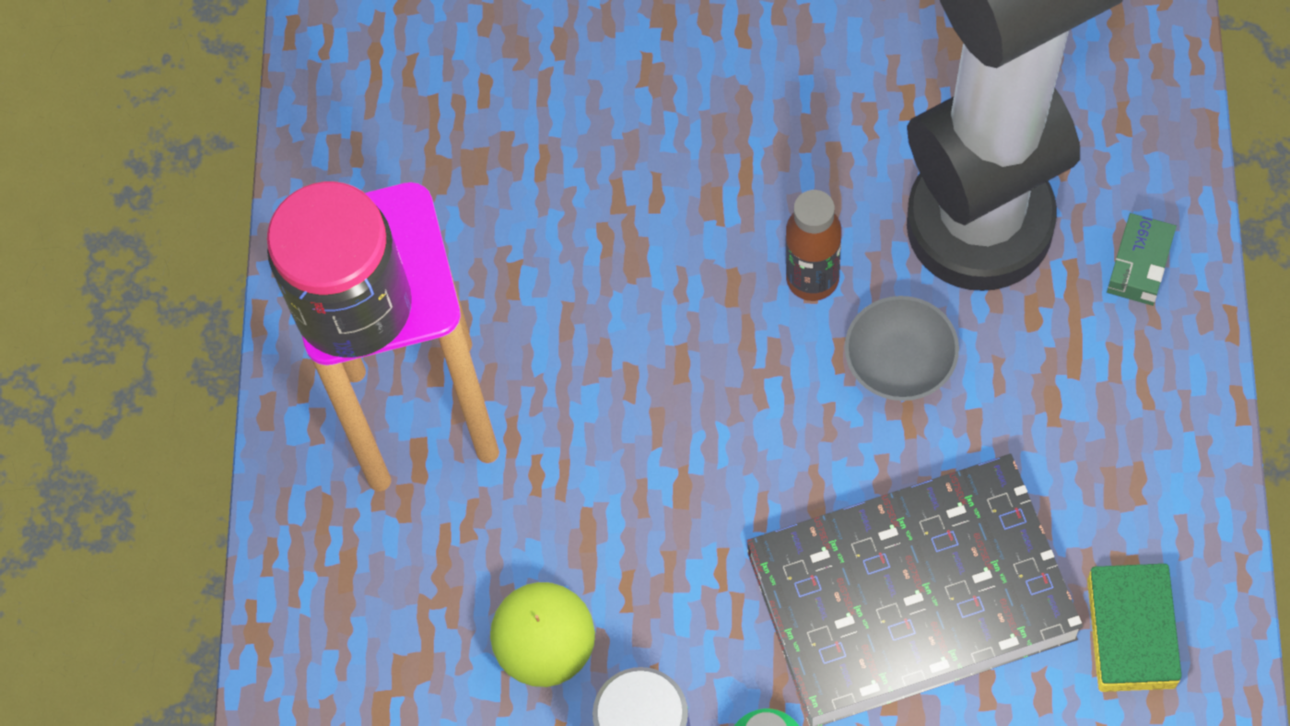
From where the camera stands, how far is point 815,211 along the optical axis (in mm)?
1859

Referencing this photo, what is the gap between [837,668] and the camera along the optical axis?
1815mm

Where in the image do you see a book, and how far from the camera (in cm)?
[912,591], 183.4 cm

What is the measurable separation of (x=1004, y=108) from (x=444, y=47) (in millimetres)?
548

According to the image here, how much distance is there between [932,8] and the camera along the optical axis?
206.1cm

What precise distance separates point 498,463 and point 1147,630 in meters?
0.506

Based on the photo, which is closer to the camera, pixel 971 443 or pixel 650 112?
pixel 971 443

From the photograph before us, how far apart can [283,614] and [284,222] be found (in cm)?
41.1

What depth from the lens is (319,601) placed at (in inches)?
74.45

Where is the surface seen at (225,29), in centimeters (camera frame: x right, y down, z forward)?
(-49.7, -39.5, 295.1)

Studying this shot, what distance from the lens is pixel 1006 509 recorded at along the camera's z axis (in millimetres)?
1855

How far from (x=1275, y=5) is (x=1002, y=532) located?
126.2cm

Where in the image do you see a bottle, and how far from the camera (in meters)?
[813, 247], 1.880 meters

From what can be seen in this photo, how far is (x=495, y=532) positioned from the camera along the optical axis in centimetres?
190.5

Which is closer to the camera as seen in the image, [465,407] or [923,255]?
[465,407]

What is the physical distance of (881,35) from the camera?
6.739ft

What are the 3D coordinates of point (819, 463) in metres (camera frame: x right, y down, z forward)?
(0.134, 0.077, 1.912)

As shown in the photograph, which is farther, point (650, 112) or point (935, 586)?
point (650, 112)

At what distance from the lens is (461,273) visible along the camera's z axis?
199.1 cm
